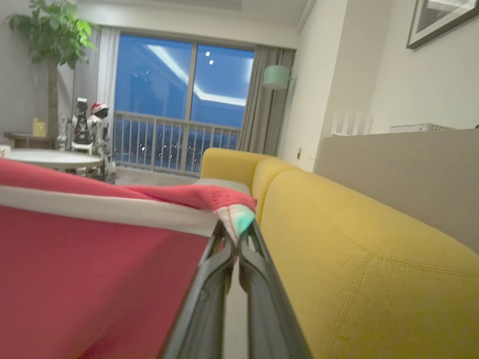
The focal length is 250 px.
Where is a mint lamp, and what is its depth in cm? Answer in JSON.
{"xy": [276, 77], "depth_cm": 280.2}
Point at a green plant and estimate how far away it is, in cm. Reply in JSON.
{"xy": [50, 32], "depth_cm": 248.9}
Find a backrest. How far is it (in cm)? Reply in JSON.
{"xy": [363, 260], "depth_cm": 38.9}
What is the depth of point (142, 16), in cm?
319.2
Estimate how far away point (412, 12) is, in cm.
121.8
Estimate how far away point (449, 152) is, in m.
0.571
